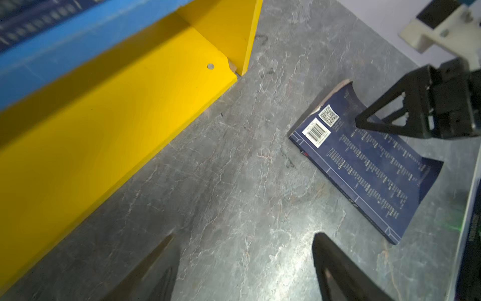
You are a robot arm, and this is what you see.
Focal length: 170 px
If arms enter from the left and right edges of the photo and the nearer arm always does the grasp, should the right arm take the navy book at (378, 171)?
Yes
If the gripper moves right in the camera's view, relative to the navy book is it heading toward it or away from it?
Toward it
